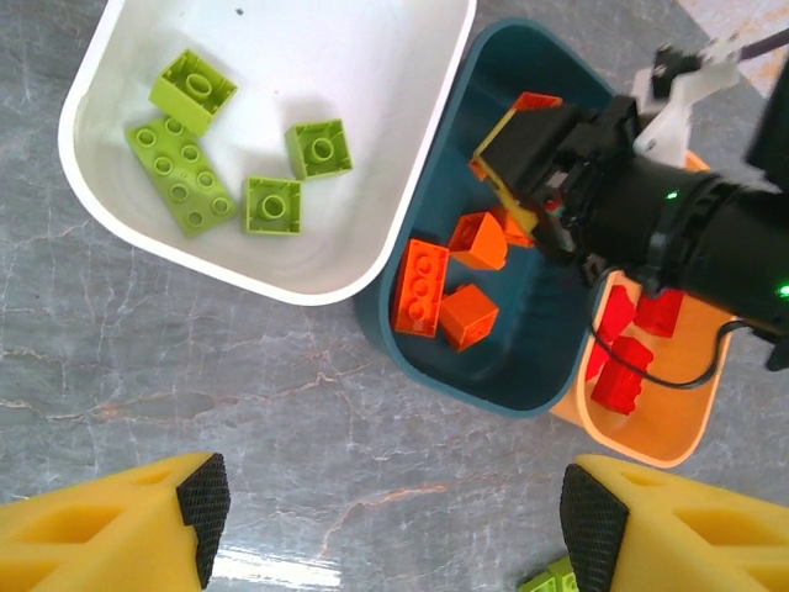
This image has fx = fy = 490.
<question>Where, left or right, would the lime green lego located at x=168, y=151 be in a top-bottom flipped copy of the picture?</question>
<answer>left</answer>
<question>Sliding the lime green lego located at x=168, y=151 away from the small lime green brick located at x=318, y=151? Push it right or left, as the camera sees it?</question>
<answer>left</answer>
